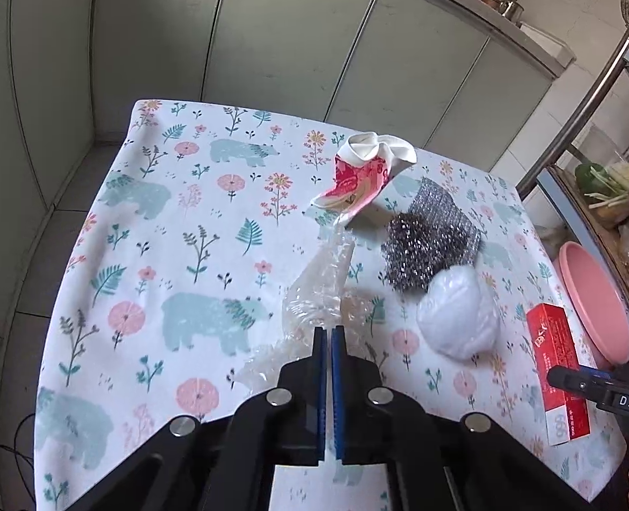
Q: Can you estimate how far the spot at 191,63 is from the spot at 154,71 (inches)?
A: Somewhere around 4.7in.
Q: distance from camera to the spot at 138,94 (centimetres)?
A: Close to 74.3cm.
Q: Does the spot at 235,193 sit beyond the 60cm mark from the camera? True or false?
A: false
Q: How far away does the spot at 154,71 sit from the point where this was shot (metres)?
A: I'd say 0.700m.
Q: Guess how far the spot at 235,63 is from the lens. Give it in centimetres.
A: Roughly 74.0cm.
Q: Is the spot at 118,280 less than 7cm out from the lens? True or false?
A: false
